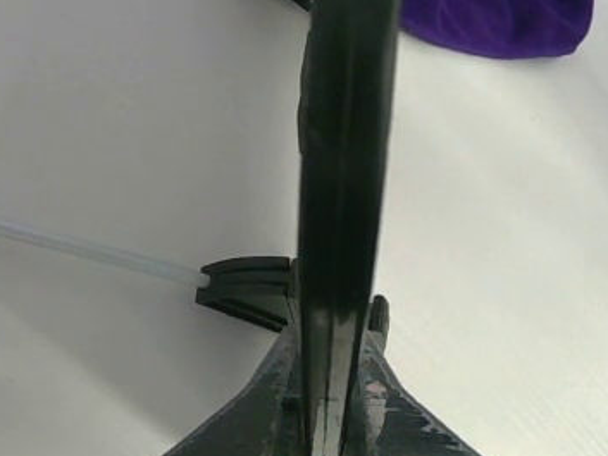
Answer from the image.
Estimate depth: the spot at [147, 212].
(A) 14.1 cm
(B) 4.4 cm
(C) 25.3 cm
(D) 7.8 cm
C
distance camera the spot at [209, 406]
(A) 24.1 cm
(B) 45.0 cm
A
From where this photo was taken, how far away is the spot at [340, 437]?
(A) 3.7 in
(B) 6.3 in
A
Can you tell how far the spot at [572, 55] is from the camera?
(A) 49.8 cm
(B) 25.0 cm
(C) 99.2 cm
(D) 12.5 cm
A
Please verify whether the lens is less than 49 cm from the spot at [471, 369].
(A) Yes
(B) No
A
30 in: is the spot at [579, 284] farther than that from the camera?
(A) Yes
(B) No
B
